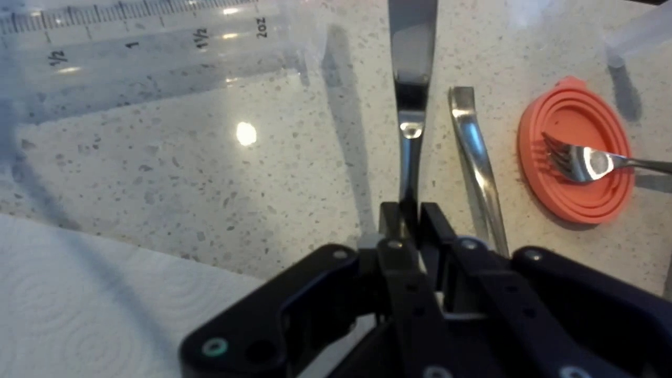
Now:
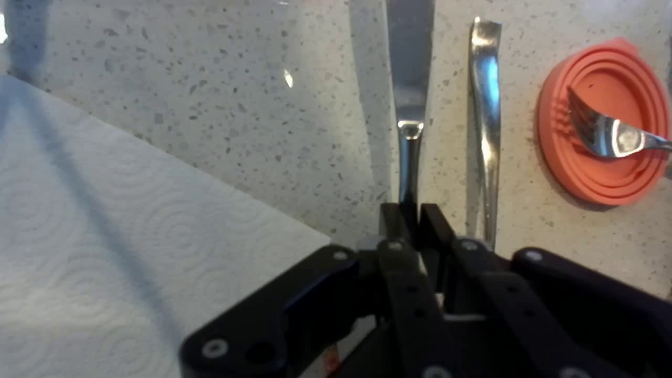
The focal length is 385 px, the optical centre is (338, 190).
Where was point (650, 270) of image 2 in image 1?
[644, 271]
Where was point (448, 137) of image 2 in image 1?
[451, 194]
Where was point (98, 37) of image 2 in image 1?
[133, 174]
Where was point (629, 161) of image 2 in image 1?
[603, 180]
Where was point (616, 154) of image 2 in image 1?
[593, 177]
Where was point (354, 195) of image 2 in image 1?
hidden
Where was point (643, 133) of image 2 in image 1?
[609, 155]
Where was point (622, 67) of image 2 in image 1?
[579, 102]
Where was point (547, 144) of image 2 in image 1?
[533, 181]
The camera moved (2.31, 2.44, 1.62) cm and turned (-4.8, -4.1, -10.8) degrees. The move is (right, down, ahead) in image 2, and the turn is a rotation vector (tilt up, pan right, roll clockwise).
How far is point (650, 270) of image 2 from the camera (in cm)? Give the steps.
Match in image 1: (644, 271)
Lens distortion: small
Corrected for the turn = (644, 271) rotated by (4.8, 4.1, 10.8) degrees = (665, 302)
Parallax in y = 302 - 270 = 32 px
Pixels from centre = 302 - 190 = 112 px
Depth = (focal length × move down - pixels from centre × move ahead) / parallax = (385 × 2.44 - 112 × 1.62) / 32 = (939.4 - 181.44) / 32 = 757.96 / 32 = 23.7 cm
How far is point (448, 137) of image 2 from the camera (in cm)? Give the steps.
Match in image 1: (451, 194)
Lens distortion: small
Corrected for the turn = (451, 194) rotated by (4.8, 4.1, 10.8) degrees = (482, 186)
Parallax in y = 186 - 137 = 49 px
Pixels from centre = 186 - 190 = -4 px
Depth = (focal length × move down - pixels from centre × move ahead) / parallax = (385 × 2.44 - (-4) × 1.62) / 49 = (939.4 - (-6.48)) / 49 = 945.88 / 49 = 19.3 cm
